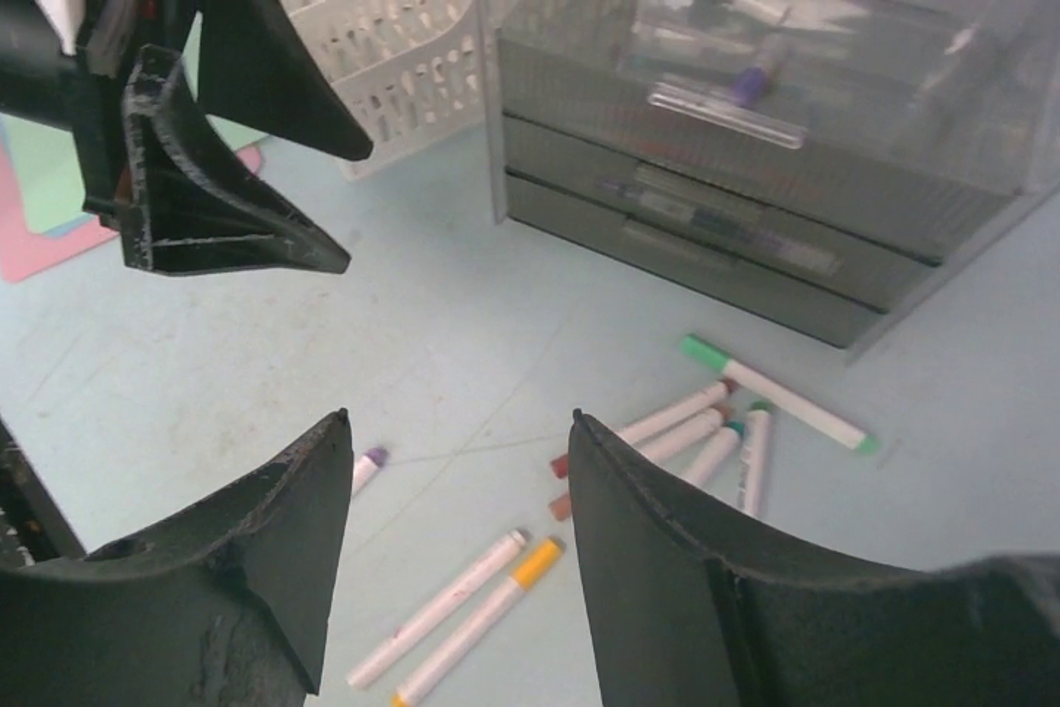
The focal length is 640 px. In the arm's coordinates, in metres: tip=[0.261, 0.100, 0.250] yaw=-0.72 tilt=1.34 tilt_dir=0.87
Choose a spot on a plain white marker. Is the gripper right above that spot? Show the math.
Plain white marker: at (445, 603)
Where the gripper would land: (500, 559)
Error right in the picture ≈ -0.031 m
Error up in the picture ≈ -0.023 m
Picture right, in the arm's axes = (cos(yaw), sin(yaw)) = (cos(-0.72), sin(-0.72)) = (0.752, -0.659)
Picture up, in the arm's axes = (-sin(yaw), cos(yaw)) = (0.659, 0.752)
Move = error right * picture right + error up * picture up = -0.031 * (0.752, -0.659) + (-0.023) * (0.659, 0.752) = (-0.038, 0.003) m
New position = tip + move = (0.261, 0.100) + (-0.038, 0.003) = (0.223, 0.103) m
Length of the move = sqrt((-0.038)^2 + 0.003^2) = 0.038 m
Lined up (within 0.02 m)? 0.038 >= 0.02, so no
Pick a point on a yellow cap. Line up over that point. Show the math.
Yellow cap: at (545, 556)
Where the gripper would land: (500, 559)
Error right in the picture ≈ 0.026 m
Error up in the picture ≈ 0.001 m
Picture right, in the arm's axes = (cos(yaw), sin(yaw)) = (cos(-0.72), sin(-0.72)) = (0.752, -0.659)
Picture up, in the arm's axes = (-sin(yaw), cos(yaw)) = (0.659, 0.752)
Move = error right * picture right + error up * picture up = 0.026 * (0.752, -0.659) + 0.001 * (0.659, 0.752) = (0.020, -0.016) m
New position = tip + move = (0.261, 0.100) + (0.020, -0.016) = (0.281, 0.084) m
Length of the move = sqrt(0.020^2 + (-0.016)^2) = 0.026 m
Lined up before moving (within 0.02 m)? 0.026 >= 0.02, so no
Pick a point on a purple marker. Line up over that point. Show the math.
Purple marker: at (371, 460)
Where the gripper would land: (500, 559)
Error right in the picture ≈ -0.077 m
Error up in the picture ≈ 0.059 m
Picture right, in the arm's axes = (cos(yaw), sin(yaw)) = (cos(-0.72), sin(-0.72)) = (0.752, -0.659)
Picture up, in the arm's axes = (-sin(yaw), cos(yaw)) = (0.659, 0.752)
Move = error right * picture right + error up * picture up = -0.077 * (0.752, -0.659) + 0.059 * (0.659, 0.752) = (-0.019, 0.095) m
New position = tip + move = (0.261, 0.100) + (-0.019, 0.095) = (0.242, 0.195) m
Length of the move = sqrt((-0.019)^2 + 0.095^2) = 0.097 m
Lined up before moving (within 0.02 m)? 0.097 >= 0.02, so no
